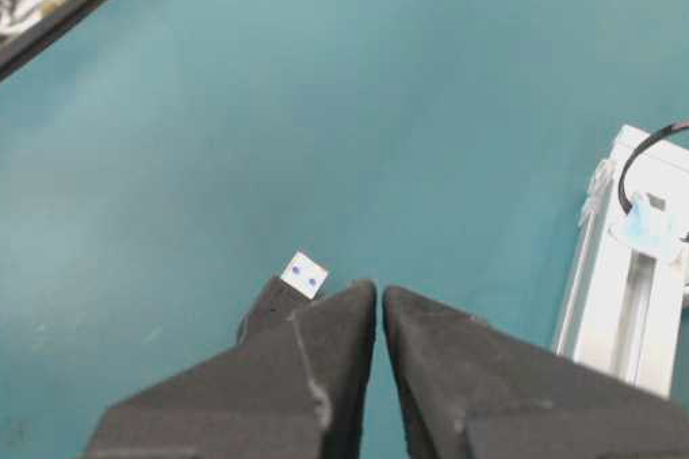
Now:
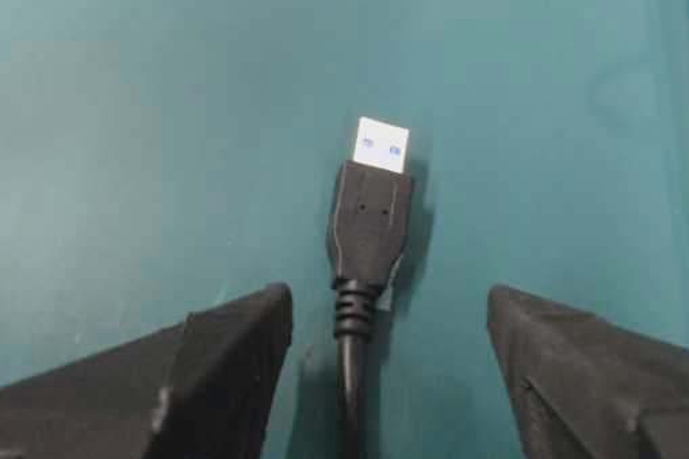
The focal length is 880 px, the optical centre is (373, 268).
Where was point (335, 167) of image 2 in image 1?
[267, 279]
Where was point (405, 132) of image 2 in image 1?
[325, 273]
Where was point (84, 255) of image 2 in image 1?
[72, 275]
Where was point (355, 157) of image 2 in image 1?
[282, 276]
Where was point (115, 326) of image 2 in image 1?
[72, 328]
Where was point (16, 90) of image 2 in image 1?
[75, 154]
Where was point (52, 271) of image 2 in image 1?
[45, 278]
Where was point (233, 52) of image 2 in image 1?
[232, 181]
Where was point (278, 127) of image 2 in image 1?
[241, 241]
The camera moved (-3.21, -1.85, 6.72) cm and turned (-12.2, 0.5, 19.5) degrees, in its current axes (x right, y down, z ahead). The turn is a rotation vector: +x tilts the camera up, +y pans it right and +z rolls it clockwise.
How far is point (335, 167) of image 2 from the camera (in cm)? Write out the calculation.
In image 1: (267, 279)
Lens distortion: small
Without the rotation = (267, 279) rotated by (12.2, -0.5, -19.5) degrees = (235, 130)
Disparity in x = 235 - 335 = -100 px
Pixels from centre = 235 - 373 = -138 px
Depth = (focal length × move right - pixels from centre × move ahead) / disparity = (880 × (-3.21) - (-138) × 6.72) / (-100) = (-2824.8 - (-927.36)) / (-100) = -1897.44 / (-100) = 19.0 cm
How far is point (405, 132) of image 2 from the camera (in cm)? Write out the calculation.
In image 1: (325, 273)
Lens distortion: small
Without the rotation = (325, 273) rotated by (12.2, -0.5, -19.5) degrees = (289, 104)
Disparity in x = 289 - 405 = -116 px
Pixels from centre = 289 - 373 = -84 px
Depth = (focal length × move right - pixels from centre × move ahead) / disparity = (880 × (-3.21) - (-84) × 6.72) / (-116) = (-2824.8 - (-564.48)) / (-116) = -2260.32 / (-116) = 19.5 cm
